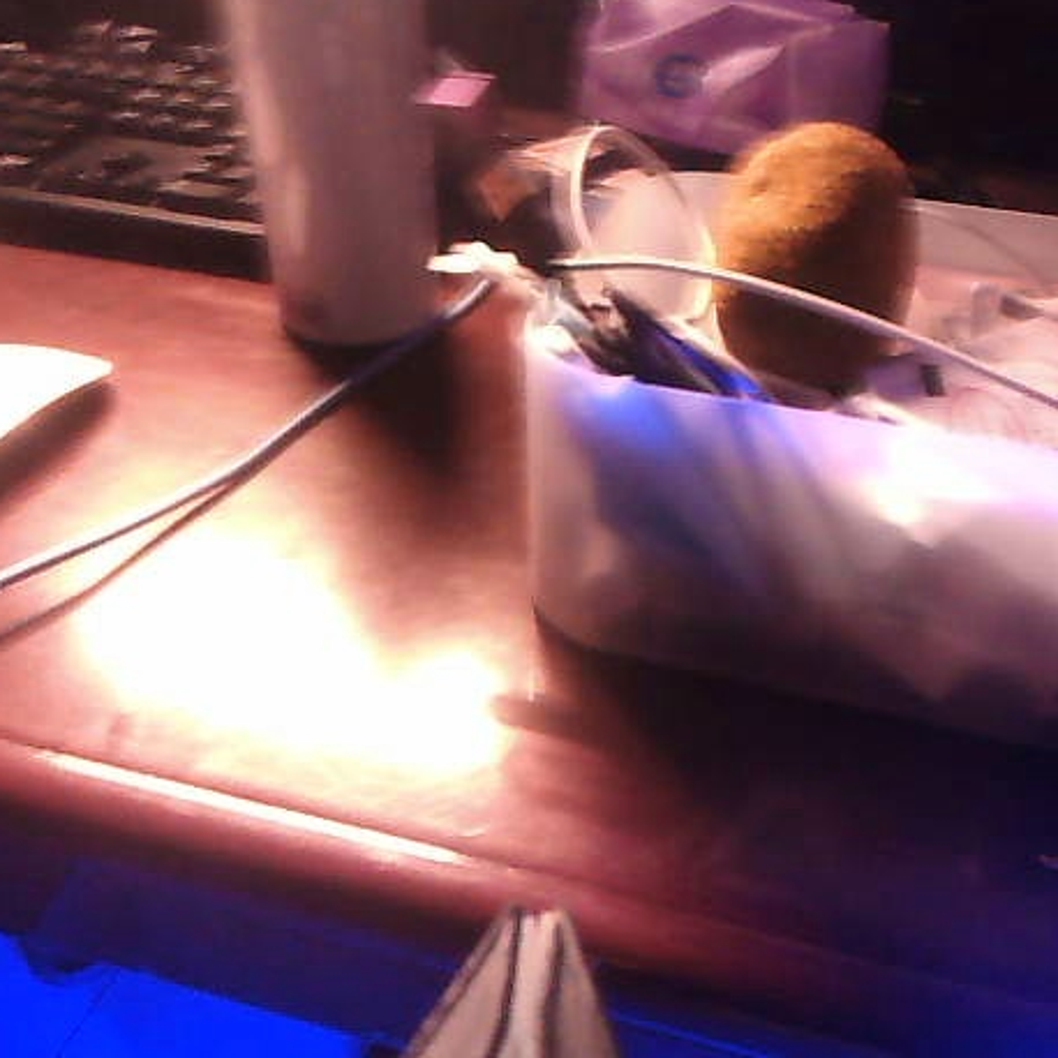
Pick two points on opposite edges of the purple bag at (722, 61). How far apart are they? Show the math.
True size ≈ 16.1 cm
Opposite edges: (582, 44), (885, 82)
Apparent size = sqrt((885 - 582)^2 + (82 - 44)^2) = 305 px
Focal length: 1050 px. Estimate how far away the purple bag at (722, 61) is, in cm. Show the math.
Depth = focal length * true size / apparent size = 1050 * 16.1 / 305 = 55.4 cm
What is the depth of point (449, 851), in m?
0.232
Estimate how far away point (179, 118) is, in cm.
52.5
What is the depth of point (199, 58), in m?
0.649
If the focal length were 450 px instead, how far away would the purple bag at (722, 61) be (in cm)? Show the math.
Depth = focal length * true size / apparent size = 450 * 16.1 / 305 = 23.8 cm
